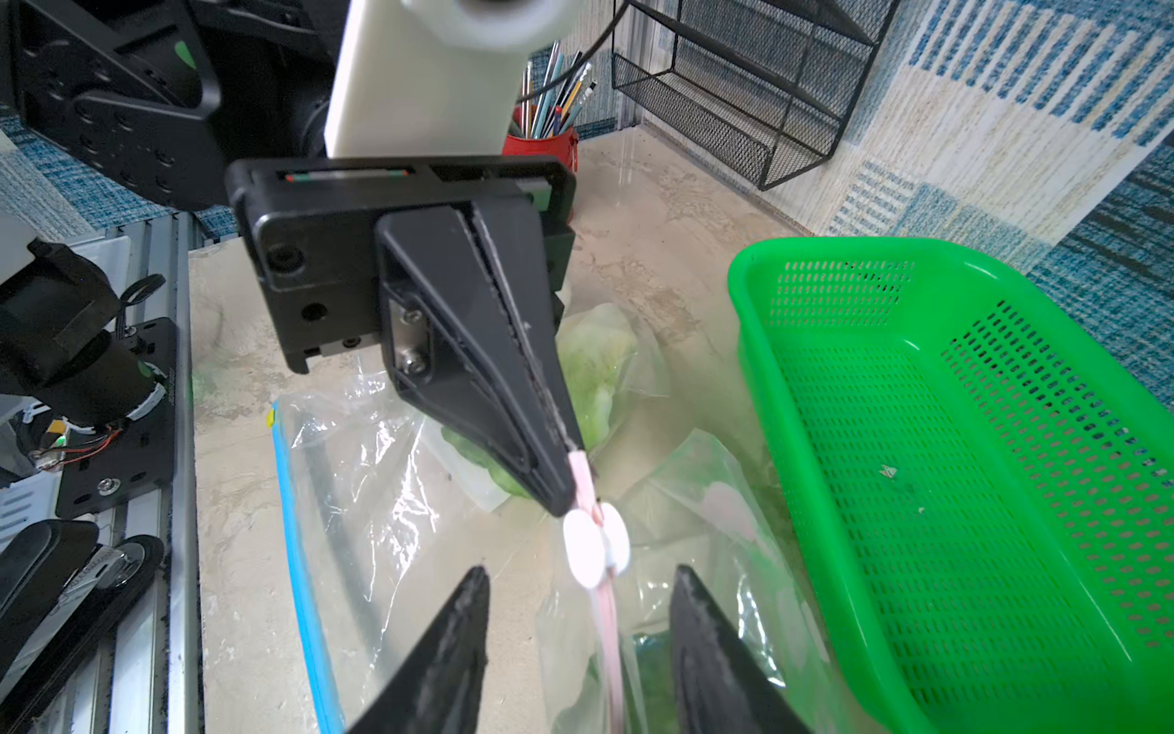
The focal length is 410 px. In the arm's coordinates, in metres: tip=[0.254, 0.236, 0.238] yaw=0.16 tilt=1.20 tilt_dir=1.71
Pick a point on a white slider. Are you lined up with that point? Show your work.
White slider: at (587, 553)
Where the gripper would land if it went straight down: (583, 598)
Error right in the picture ≈ 0.001 m
Error up in the picture ≈ 0.007 m
Picture right, in the arm's axes = (cos(yaw), sin(yaw)) = (cos(0.16), sin(0.16)) = (0.987, 0.159)
Picture up, in the arm's axes = (-sin(yaw), cos(yaw)) = (-0.159, 0.987)
Move = error right × picture right + error up × picture up = 0.001 × (0.987, 0.159) + 0.007 × (-0.159, 0.987) = (0.000, 0.007) m
Goal = tip + move = (0.254, 0.236) + (0.000, 0.007) = (0.254, 0.243) m
Distance to move = √(0.000² + 0.007²) = 0.007 m
Lined up (within 0.02 m)? 0.007 < 0.02, so yes
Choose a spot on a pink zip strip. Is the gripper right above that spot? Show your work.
Pink zip strip: at (582, 476)
Where the gripper would land if it went straight down: (583, 598)
Error right in the picture ≈ 0.000 m
Error up in the picture ≈ 0.023 m
Picture right, in the arm's axes = (cos(yaw), sin(yaw)) = (cos(0.16), sin(0.16)) = (0.987, 0.159)
Picture up, in the arm's axes = (-sin(yaw), cos(yaw)) = (-0.159, 0.987)
Move = error right × picture right + error up × picture up = 0.000 × (0.987, 0.159) + 0.023 × (-0.159, 0.987) = (-0.004, 0.023) m
Goal = tip + move = (0.254, 0.236) + (-0.004, 0.023) = (0.250, 0.259) m
Distance to move = √((-0.004)² + 0.023²) = 0.023 m
Lined up (within 0.02 m)? 0.023 ≥ 0.02, so no
